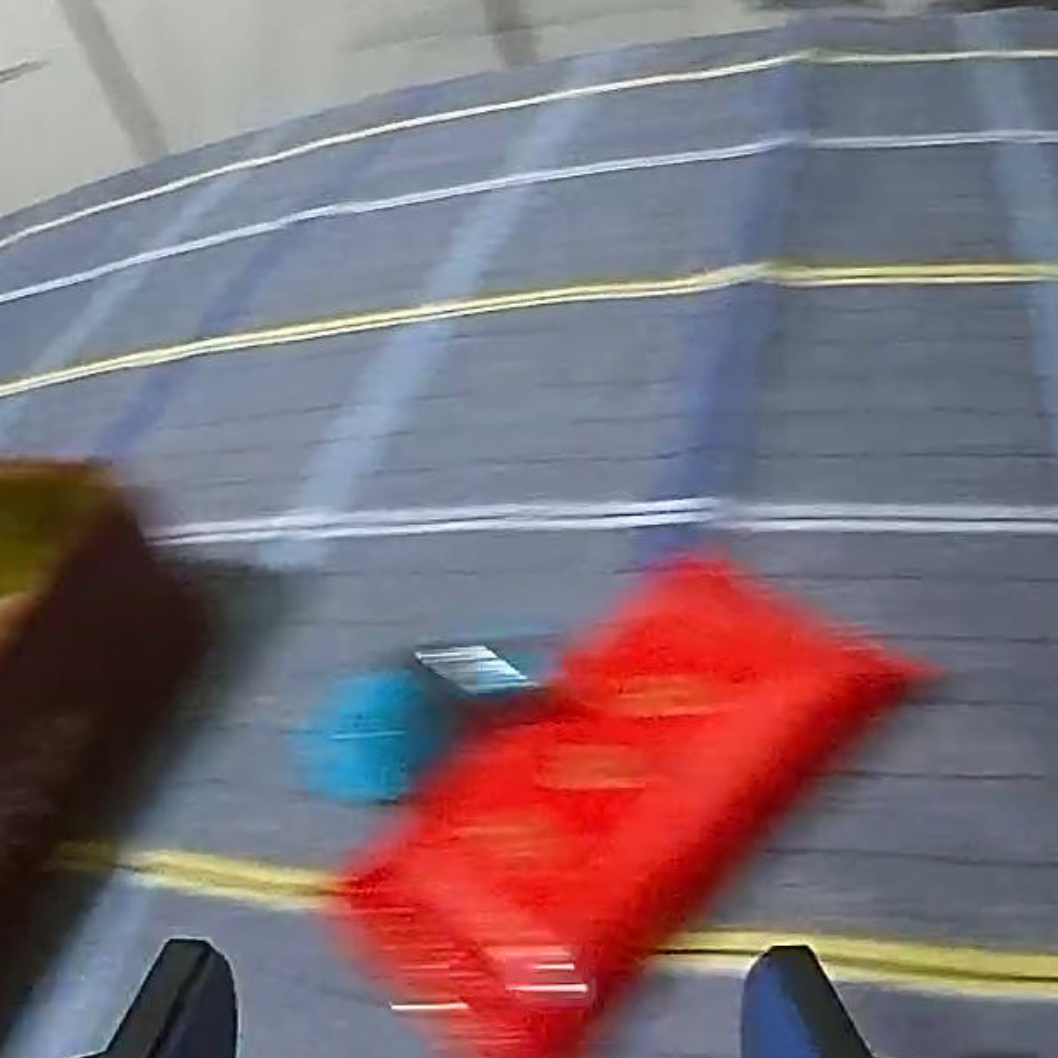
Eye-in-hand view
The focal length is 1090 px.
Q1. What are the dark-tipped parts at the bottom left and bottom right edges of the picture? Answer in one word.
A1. Fingers

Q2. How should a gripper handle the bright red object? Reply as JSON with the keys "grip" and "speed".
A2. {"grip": "gentle, across its narrower side", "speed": "slow"}

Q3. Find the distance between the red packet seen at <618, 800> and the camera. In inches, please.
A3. 7.4 in

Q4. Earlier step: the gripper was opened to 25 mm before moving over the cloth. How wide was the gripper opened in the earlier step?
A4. 25 mm

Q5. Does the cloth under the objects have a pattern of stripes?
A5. Yes, the cloth is striped.

